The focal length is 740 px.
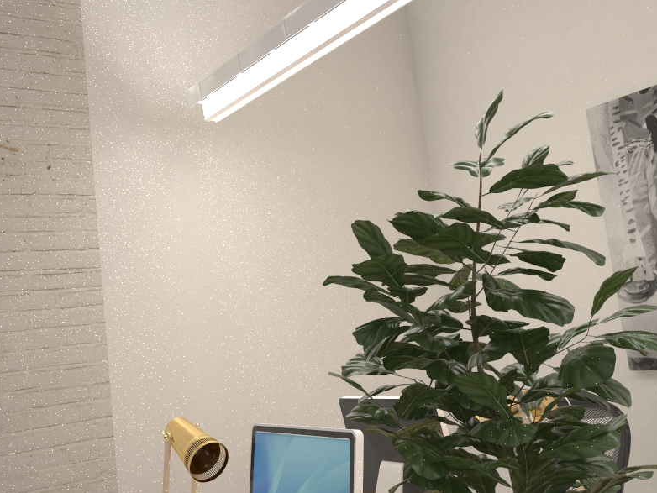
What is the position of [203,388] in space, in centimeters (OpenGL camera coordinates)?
(-55, -62, -327)

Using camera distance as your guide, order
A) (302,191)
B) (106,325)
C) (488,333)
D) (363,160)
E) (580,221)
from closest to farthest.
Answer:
(488,333), (106,325), (580,221), (302,191), (363,160)

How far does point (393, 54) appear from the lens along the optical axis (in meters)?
4.30

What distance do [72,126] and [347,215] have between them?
147cm

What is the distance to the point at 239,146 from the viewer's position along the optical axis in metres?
3.57

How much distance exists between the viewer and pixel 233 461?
10.8 feet

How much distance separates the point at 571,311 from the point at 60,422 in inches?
93.7

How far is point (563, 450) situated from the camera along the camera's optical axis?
0.92 m

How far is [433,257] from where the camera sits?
1331 mm

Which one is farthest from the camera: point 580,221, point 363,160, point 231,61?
point 363,160

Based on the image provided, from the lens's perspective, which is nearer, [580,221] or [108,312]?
[108,312]

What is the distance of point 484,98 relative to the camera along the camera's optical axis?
3.97 m

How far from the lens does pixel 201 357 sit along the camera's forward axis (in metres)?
3.28

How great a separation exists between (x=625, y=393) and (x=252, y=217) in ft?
8.61

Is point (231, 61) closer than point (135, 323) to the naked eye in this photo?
Yes

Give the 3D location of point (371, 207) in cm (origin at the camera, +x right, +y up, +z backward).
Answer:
(23, 21, -401)

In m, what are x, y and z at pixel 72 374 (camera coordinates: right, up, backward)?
(-1.02, -0.51, -2.94)

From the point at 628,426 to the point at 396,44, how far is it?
2.52 m

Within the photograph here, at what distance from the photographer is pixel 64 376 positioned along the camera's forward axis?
2922 millimetres

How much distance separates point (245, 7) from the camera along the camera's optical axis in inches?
147

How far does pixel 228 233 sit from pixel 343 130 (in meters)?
0.93

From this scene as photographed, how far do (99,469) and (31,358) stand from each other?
0.52 m

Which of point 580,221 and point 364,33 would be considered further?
point 364,33
